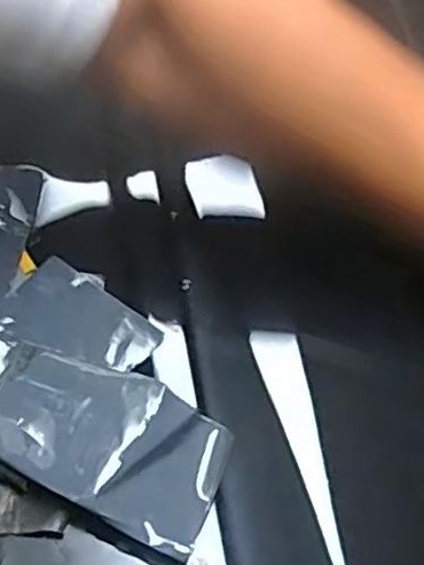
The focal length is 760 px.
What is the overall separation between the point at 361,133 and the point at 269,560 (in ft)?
0.64

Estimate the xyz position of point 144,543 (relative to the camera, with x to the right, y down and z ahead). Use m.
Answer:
(-0.029, 0.113, 0.320)

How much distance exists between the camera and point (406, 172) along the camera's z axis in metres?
0.35

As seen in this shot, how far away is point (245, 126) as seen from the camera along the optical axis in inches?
13.86

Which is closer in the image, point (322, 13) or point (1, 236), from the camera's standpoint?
point (322, 13)

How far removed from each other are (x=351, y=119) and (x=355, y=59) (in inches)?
0.96

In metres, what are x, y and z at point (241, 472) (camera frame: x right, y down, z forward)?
(0.014, 0.091, 0.361)

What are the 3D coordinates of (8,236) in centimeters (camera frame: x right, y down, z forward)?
(-11.2, -2.5, 40.7)

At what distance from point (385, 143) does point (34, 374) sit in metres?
0.19

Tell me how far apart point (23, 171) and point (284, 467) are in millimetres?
216

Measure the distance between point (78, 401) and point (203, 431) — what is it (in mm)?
60

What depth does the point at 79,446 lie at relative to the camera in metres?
0.33

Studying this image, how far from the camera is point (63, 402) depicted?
0.34 meters

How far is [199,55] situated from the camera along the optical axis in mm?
330

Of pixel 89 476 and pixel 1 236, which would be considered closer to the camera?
pixel 89 476

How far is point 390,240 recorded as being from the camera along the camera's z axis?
398mm

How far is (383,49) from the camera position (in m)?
0.34

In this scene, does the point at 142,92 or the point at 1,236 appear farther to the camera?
the point at 1,236

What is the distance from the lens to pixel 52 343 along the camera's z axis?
1.225 feet

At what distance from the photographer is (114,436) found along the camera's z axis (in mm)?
333

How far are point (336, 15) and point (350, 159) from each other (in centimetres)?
6.1
